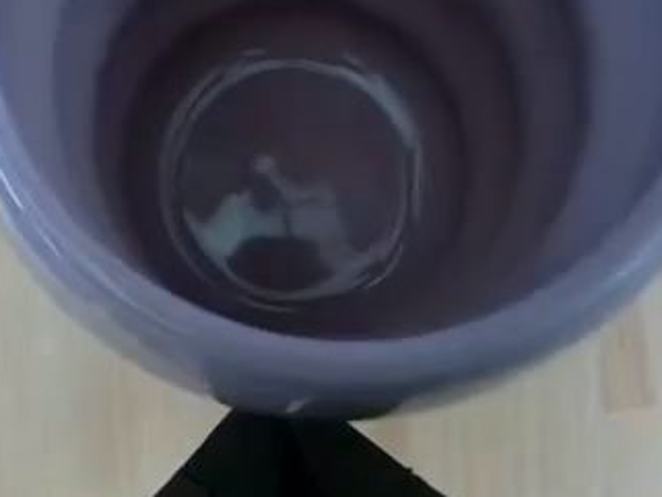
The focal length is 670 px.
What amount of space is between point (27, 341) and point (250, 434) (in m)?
0.251

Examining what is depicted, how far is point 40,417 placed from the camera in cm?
29.4

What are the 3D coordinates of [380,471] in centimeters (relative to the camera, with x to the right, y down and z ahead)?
(0.5, 2.5, 7.5)

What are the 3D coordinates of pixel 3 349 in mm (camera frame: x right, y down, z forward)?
(-156, 48, 295)

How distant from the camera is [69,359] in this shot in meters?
0.299

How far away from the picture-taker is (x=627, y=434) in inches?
12.96

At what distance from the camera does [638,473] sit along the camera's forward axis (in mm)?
328

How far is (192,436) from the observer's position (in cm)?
30.3

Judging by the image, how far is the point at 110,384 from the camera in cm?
30.0

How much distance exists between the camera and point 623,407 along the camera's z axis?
330 millimetres

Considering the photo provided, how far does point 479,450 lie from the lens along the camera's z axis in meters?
0.319

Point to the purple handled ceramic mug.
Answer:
(339, 141)

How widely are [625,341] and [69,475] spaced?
26.8 centimetres
